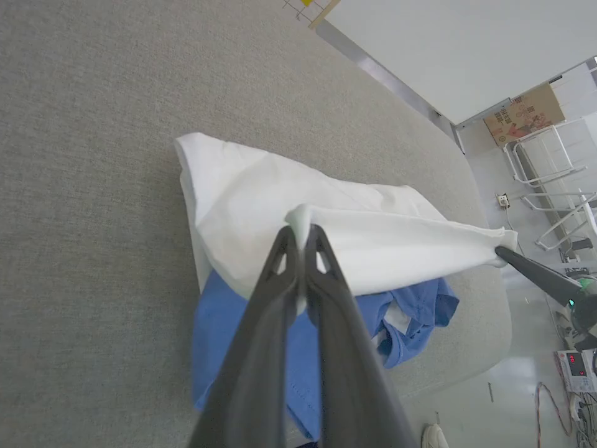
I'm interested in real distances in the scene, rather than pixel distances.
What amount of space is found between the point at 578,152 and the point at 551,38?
1.846 m

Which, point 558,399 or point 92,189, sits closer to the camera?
point 92,189

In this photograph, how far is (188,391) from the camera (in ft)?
0.603

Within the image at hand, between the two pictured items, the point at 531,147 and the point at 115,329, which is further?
the point at 531,147

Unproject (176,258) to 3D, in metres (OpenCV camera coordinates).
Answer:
(-0.079, 0.022, 0.196)

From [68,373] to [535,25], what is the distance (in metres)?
1.661

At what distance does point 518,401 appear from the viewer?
1.395 meters

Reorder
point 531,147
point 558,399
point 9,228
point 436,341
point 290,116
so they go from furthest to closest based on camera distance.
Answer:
point 531,147 > point 558,399 > point 436,341 > point 290,116 > point 9,228

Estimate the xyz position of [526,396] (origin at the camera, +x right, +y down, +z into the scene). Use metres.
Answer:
(1.086, 0.822, 1.468)

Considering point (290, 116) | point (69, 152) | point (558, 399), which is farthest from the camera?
point (558, 399)

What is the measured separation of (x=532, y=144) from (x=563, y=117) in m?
0.367

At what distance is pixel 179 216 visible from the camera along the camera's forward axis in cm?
20.6

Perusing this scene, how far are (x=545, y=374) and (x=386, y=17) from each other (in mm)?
2024

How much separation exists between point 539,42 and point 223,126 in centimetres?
157.2

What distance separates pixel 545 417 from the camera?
1.553 m

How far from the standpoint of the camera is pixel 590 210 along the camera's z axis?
2.530 m

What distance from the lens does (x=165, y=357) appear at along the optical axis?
17.9 cm

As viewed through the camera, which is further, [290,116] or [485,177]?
[485,177]

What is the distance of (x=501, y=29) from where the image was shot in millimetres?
1151

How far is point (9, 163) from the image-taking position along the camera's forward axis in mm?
152

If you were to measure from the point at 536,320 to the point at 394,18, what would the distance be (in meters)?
1.947

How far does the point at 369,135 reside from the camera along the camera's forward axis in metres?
0.411

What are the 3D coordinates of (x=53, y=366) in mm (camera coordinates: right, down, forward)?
(-121, 70, 145)
